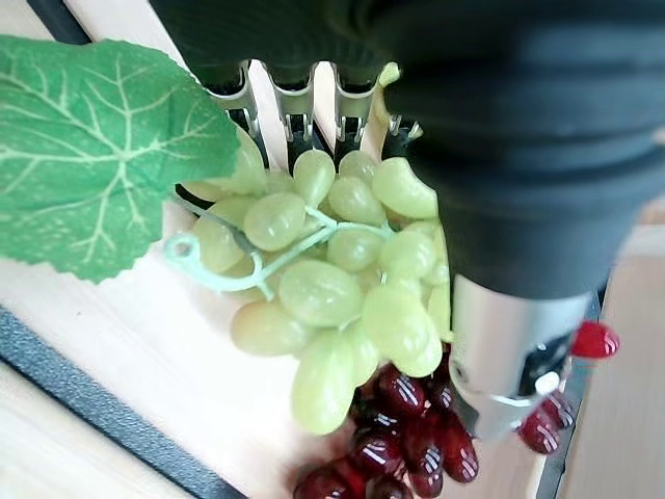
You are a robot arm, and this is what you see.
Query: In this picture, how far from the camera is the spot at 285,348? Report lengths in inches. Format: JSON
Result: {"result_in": 5}
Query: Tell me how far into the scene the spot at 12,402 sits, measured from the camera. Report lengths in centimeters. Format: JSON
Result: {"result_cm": 11}
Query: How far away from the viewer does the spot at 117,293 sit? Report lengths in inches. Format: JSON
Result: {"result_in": 5}
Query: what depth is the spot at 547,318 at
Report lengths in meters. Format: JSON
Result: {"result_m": 0.06}
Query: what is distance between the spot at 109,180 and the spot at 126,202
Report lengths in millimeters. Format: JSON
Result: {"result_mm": 7}
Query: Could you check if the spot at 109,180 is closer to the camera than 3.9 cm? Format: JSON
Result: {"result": false}
